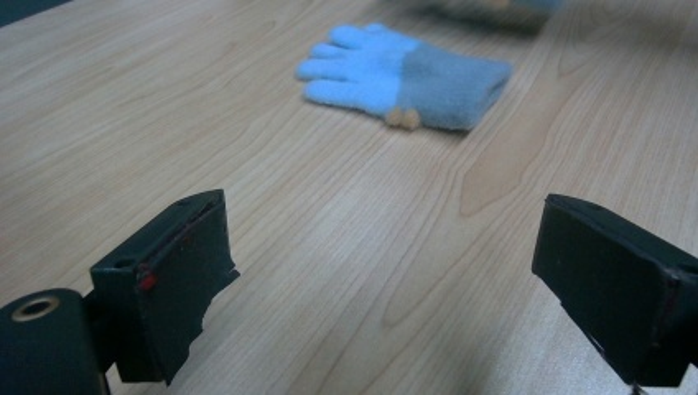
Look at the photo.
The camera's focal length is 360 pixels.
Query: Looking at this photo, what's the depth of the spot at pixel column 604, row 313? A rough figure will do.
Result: 7 cm
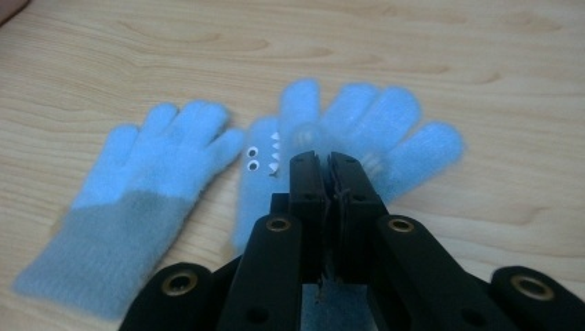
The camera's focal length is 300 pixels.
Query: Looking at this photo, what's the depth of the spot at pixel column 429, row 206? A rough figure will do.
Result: 16 cm
